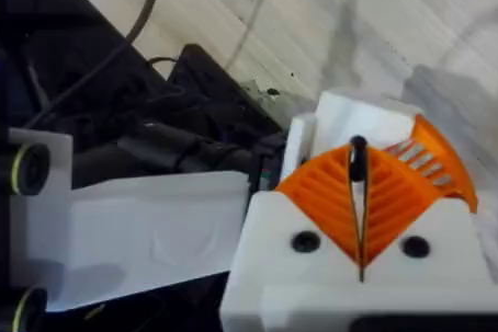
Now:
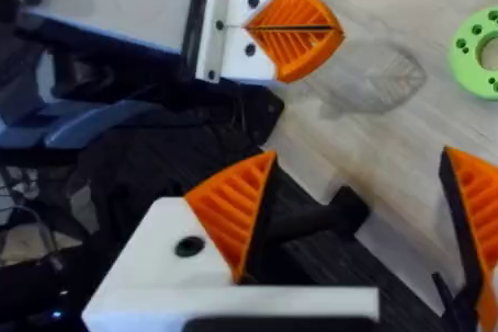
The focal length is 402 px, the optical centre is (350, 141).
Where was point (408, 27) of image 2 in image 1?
[486, 124]
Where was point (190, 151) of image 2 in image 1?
hidden
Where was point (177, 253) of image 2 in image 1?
on the gripper
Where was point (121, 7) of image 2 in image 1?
[156, 253]
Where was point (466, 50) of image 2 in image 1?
out of view
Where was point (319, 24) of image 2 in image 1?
hidden
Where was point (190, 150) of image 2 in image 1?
hidden
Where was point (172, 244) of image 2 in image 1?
on the gripper
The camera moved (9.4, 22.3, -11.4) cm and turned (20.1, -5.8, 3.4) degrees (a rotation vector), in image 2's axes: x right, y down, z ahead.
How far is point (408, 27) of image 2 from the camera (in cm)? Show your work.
Same point in image 1: (486, 124)
Lens distortion: small
With the camera's turn undone = (486, 124) rotated by (-20.1, 5.8, -3.4) degrees = (544, 261)
Disparity in y = 261 − 27 = 234 px
Pixels from centre = 261 − 141 = 120 px
Depth = (focal length × move down − pixels from centre × move ahead) ÷ disparity = (402 × 22.3 − 120 × (-11.4)) ÷ 234 = (8964.6 − (-1368)) ÷ 234 = 10332.6 ÷ 234 = 44.2 cm
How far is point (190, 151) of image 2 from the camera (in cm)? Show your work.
Same point in image 1: hidden, so can't triangulate
Depth by eye ≈ 173.0 cm
